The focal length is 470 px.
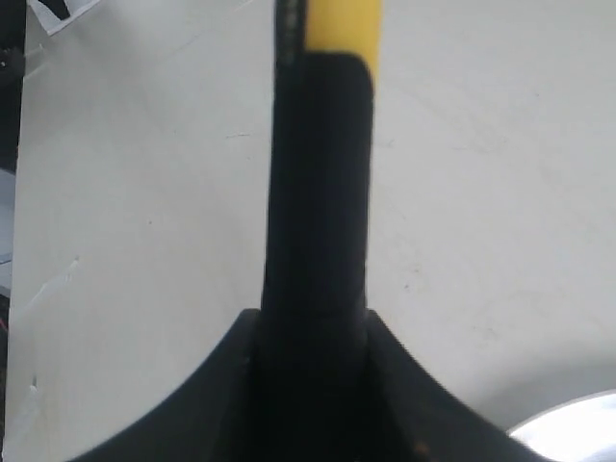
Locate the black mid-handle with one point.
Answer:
[319,192]

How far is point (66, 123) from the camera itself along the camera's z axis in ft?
2.099

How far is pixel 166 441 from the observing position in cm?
6.4

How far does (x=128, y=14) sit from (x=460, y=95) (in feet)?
2.072

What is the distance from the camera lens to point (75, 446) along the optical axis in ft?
1.065

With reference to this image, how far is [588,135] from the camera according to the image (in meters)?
0.299

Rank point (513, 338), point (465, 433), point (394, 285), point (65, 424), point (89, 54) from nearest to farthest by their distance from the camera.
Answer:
1. point (465, 433)
2. point (513, 338)
3. point (394, 285)
4. point (65, 424)
5. point (89, 54)

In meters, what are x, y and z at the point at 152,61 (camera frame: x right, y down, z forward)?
(-0.206, -0.204, 0.637)

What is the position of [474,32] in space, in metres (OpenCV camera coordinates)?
(0.141, -0.152, 0.400)

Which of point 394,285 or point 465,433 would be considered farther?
point 394,285

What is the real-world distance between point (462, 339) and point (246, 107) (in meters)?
0.315

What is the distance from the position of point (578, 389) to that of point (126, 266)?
34.3 centimetres

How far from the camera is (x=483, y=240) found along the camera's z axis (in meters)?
0.285

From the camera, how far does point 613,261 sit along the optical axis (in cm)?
24.8

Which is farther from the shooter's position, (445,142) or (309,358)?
(445,142)

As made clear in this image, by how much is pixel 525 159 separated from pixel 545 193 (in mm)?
30

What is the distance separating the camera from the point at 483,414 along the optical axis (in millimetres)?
231

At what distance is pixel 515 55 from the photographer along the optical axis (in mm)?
365
